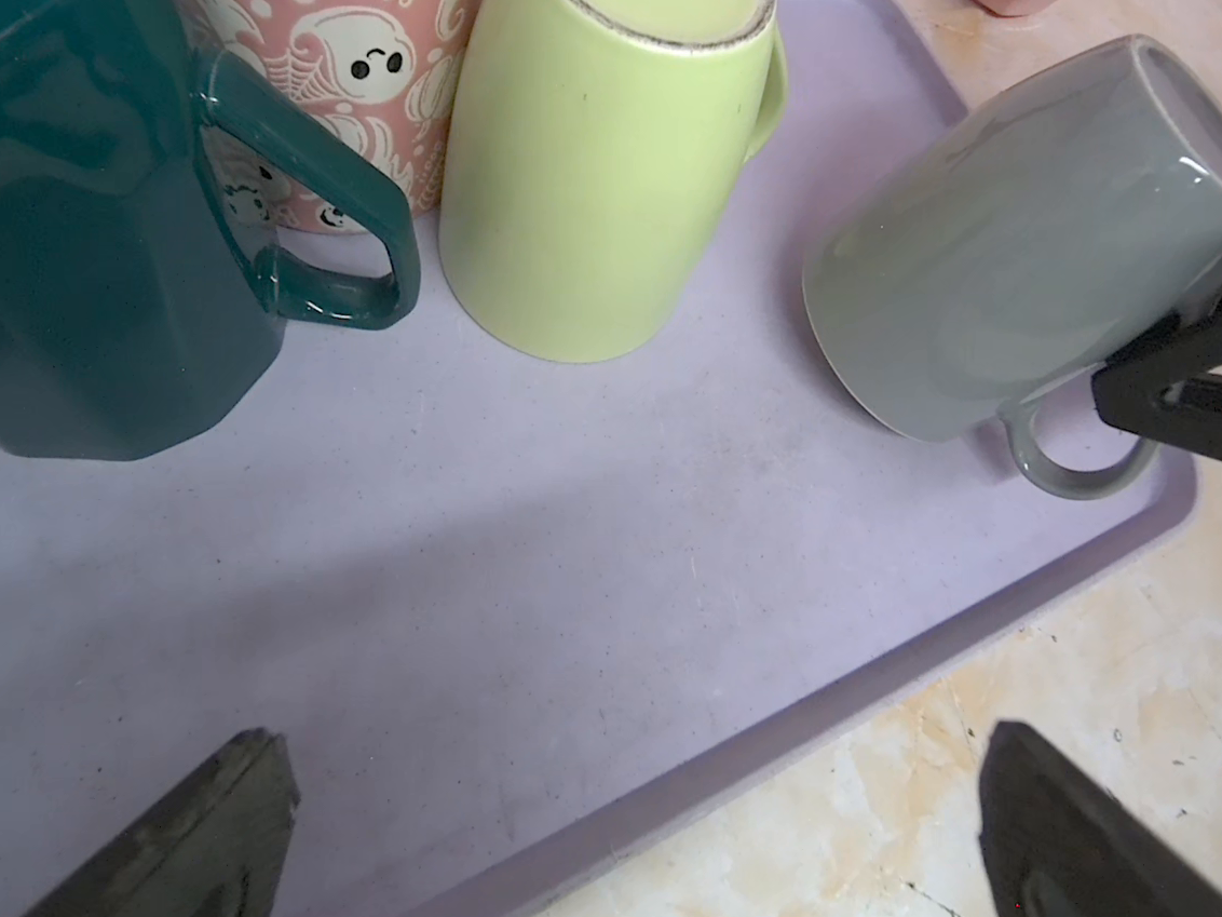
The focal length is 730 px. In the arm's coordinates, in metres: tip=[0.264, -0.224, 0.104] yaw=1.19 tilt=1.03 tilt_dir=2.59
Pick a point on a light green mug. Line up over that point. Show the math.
Light green mug: at (627, 67)
Spot straight below the gripper: (521, 793)
Error right in the picture ~ -0.003 m
Error up in the picture ~ 0.117 m
Picture right, in the arm's axes = (cos(yaw), sin(yaw)) = (cos(1.19), sin(1.19)) = (0.372, 0.928)
Picture up, in the arm's axes = (-sin(yaw), cos(yaw)) = (-0.928, 0.372)
Move = error right * picture right + error up * picture up = -0.003 * (0.372, 0.928) + 0.117 * (-0.928, 0.372) = (-0.110, 0.041) m
New position = tip + move = (0.264, -0.224) + (-0.110, 0.041) = (0.154, -0.183) m
Length of the move = sqrt((-0.110)**2 + 0.041**2) = 0.117 m
Lined up to begin with (within 0.02 m)? 0.117 >= 0.02, so no
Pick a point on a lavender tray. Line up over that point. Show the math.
Lavender tray: at (547, 589)
Spot straight below the gripper: (521, 793)
Error right in the picture ~ 0.003 m
Error up in the picture ~ 0.044 m
Picture right, in the arm's axes = (cos(yaw), sin(yaw)) = (cos(1.19), sin(1.19)) = (0.372, 0.928)
Picture up, in the arm's axes = (-sin(yaw), cos(yaw)) = (-0.928, 0.372)
Move = error right * picture right + error up * picture up = 0.003 * (0.372, 0.928) + 0.044 * (-0.928, 0.372) = (-0.040, 0.019) m
New position = tip + move = (0.264, -0.224) + (-0.040, 0.019) = (0.224, -0.205) m
Length of the move = sqrt((-0.040)**2 + 0.019**2) = 0.044 m
Lined up to begin with (within 0.02 m)? 0.044 >= 0.02, so no
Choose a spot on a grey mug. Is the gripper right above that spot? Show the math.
Grey mug: at (1066, 224)
Spot straight below the gripper: (521, 793)
Error right in the picture ~ 0.110 m
Error up in the picture ~ 0.111 m
Picture right, in the arm's axes = (cos(yaw), sin(yaw)) = (cos(1.19), sin(1.19)) = (0.372, 0.928)
Picture up, in the arm's axes = (-sin(yaw), cos(yaw)) = (-0.928, 0.372)
Move = error right * picture right + error up * picture up = 0.110 * (0.372, 0.928) + 0.111 * (-0.928, 0.372) = (-0.062, 0.143) m
New position = tip + move = (0.264, -0.224) + (-0.062, 0.143) = (0.202, -0.081) m
Length of the move = sqrt((-0.062)**2 + 0.143**2) = 0.156 m
Lined up (within 0.02 m)? 0.156 >= 0.02, so no
